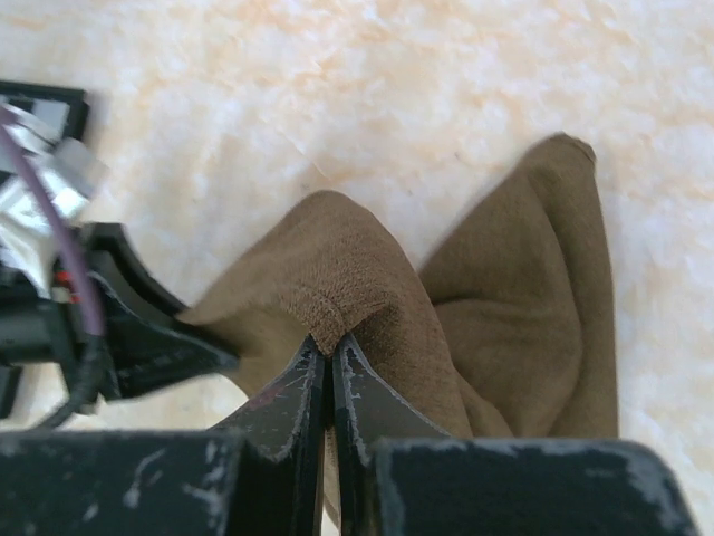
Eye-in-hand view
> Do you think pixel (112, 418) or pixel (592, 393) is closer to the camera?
Pixel (592, 393)
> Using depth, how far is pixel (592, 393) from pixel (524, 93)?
About 22.9 cm
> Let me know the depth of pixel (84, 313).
About 25.9 cm
